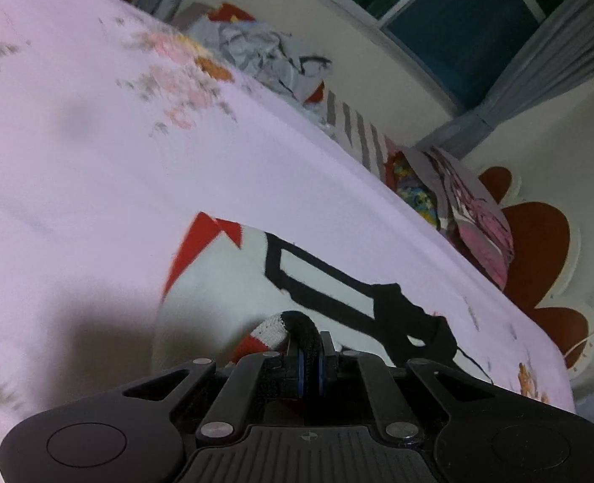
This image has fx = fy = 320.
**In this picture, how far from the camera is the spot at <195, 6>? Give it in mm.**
1236 mm

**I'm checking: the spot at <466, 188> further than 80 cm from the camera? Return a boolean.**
true

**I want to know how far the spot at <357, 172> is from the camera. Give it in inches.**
15.9 in

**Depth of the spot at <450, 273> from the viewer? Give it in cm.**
43.8 cm

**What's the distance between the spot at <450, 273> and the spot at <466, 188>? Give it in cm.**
85.2 cm

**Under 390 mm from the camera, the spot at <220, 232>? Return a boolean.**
true

